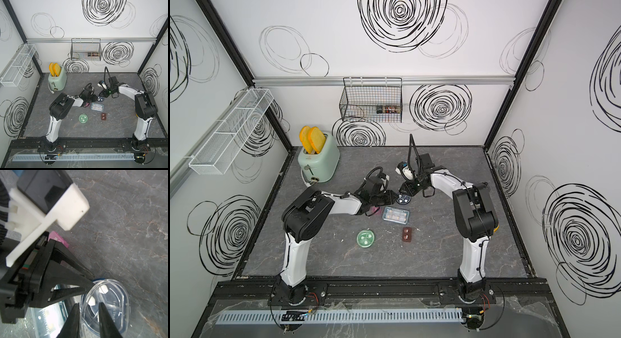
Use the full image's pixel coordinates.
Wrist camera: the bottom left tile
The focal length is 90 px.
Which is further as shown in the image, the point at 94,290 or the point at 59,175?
the point at 94,290

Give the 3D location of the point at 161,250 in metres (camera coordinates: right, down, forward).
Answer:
(0.119, -0.004, 0.138)

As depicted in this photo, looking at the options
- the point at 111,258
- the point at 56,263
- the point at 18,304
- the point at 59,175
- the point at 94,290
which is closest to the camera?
the point at 59,175

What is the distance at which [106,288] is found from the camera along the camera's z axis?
5.67 inches

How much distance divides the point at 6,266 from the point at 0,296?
0.03 metres

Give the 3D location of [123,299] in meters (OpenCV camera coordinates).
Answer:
(0.058, 0.063, 0.135)

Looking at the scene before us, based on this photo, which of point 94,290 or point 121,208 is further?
point 121,208

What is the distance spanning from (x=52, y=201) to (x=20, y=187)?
22mm

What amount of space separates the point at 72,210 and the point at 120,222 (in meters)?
0.12

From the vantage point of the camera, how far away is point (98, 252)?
17.4 cm

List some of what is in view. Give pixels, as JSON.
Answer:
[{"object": "pink pillbox", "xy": [58, 239]}]

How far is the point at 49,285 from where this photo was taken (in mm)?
100

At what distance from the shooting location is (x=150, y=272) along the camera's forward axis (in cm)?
13.8

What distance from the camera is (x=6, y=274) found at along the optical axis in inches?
3.16

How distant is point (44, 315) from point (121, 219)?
0.727ft

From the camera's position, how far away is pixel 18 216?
0.09 m

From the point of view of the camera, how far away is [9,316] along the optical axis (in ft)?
0.31

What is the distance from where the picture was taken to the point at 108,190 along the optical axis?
0.19 metres
